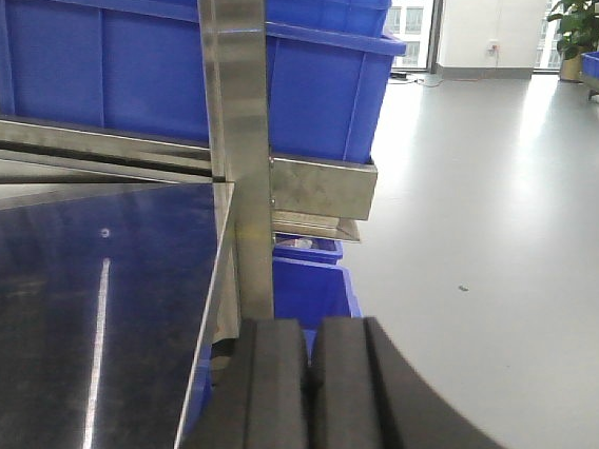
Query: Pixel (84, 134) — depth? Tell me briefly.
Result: Pixel (84, 134) sits about 58.4 centimetres away.
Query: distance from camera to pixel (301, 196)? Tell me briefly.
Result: Pixel (301, 196) sits about 64.0 centimetres away.
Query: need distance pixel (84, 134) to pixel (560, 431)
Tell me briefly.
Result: Just about 129.6 centimetres.
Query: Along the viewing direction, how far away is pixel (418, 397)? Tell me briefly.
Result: Somewhere near 8.5 centimetres.
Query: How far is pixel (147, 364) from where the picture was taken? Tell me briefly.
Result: It's roughly 30.9 centimetres from the lens.
